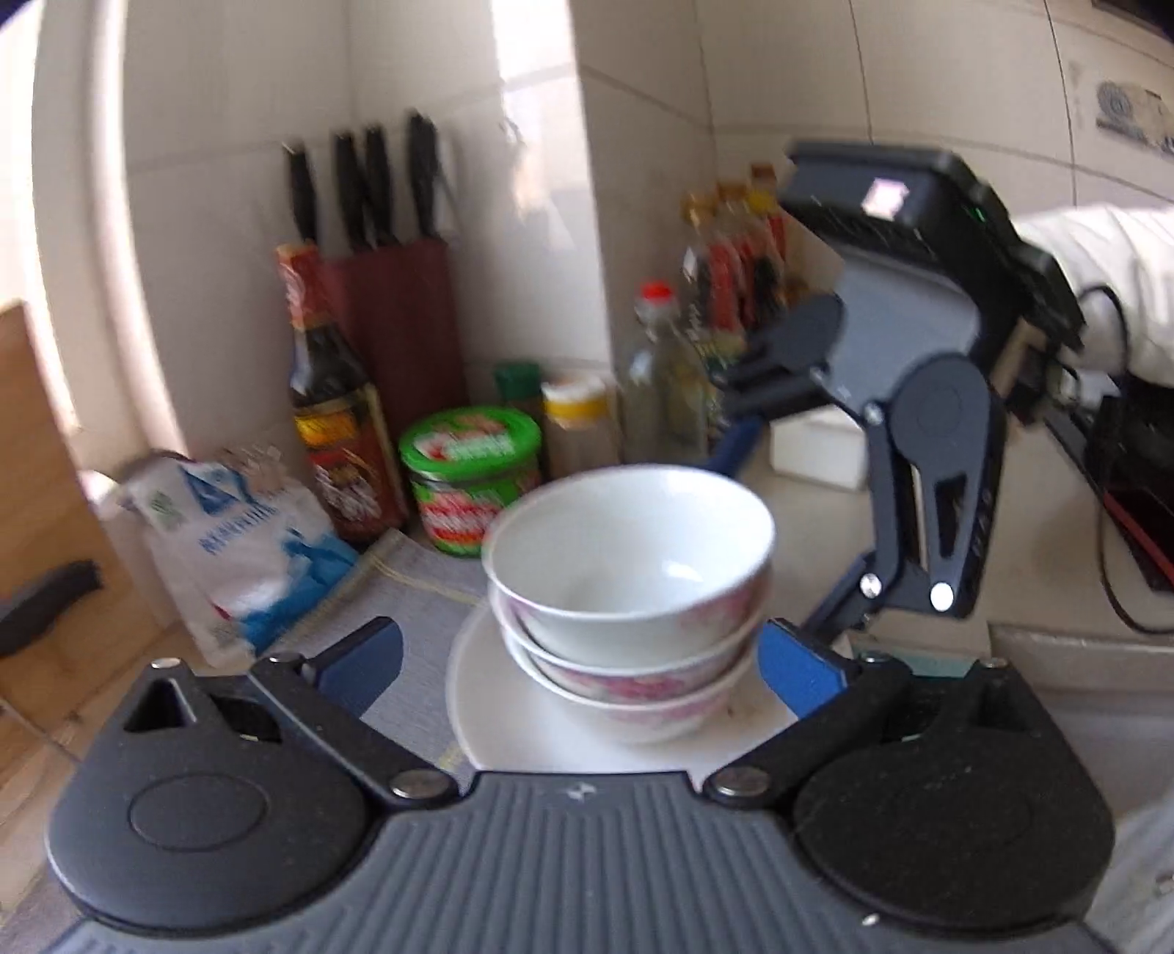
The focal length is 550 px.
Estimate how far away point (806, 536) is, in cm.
32.1
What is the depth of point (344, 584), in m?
0.33
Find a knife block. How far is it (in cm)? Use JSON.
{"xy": [393, 299], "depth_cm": 39.3}
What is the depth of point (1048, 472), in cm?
34.3
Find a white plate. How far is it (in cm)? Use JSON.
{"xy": [507, 723], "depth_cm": 22.1}
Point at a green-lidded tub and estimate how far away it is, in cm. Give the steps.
Pixel: (470, 461)
Endpoints: (415, 498), (537, 458)
Size in the image = √((537 − 415)² + (498 − 458)²) = 128 px
True size ≈ 8.9 cm
Distance from the camera = focal length × true size ÷ size in the image = 550 × 8.9 ÷ 128 = 38.2 cm
